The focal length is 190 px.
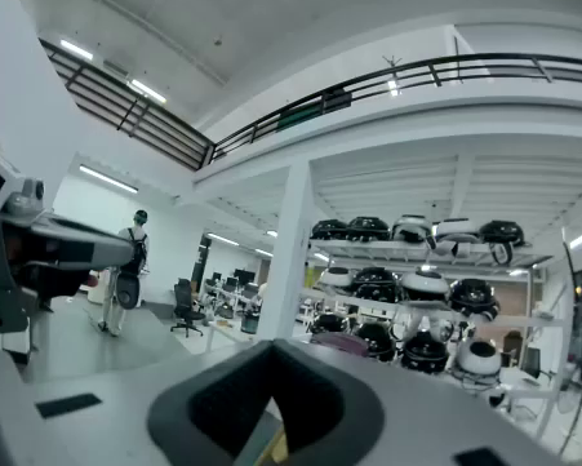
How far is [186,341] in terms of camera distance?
287.2 cm

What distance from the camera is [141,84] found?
149.80 inches

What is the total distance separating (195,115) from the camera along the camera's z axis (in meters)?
4.997

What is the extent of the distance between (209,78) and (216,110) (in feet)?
2.829

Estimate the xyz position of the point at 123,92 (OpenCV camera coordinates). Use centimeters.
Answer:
(-290.0, -256.1, 232.6)

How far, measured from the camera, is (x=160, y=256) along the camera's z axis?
392.3cm

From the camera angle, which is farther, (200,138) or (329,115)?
(200,138)

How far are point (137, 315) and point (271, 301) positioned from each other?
299.3cm

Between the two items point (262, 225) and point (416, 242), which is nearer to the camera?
point (416, 242)

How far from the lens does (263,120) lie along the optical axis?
3.021 metres

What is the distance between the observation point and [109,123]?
225.3 centimetres

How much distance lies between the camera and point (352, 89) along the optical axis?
2187mm

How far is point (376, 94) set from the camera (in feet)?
6.417

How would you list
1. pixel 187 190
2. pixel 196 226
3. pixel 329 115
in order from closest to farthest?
pixel 329 115 → pixel 187 190 → pixel 196 226

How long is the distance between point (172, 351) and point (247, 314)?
1118mm

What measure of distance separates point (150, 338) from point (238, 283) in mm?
4076

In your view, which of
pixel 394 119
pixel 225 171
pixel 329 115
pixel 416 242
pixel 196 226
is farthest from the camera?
pixel 196 226

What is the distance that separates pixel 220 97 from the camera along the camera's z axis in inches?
169.79

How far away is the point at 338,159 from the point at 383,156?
406 millimetres

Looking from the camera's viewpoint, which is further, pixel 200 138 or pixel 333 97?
pixel 200 138

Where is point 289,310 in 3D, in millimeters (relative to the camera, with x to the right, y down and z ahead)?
(-5, 650, 1567)

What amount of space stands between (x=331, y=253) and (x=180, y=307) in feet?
10.614

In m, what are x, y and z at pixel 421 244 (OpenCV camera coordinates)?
(0.866, 0.070, 1.179)
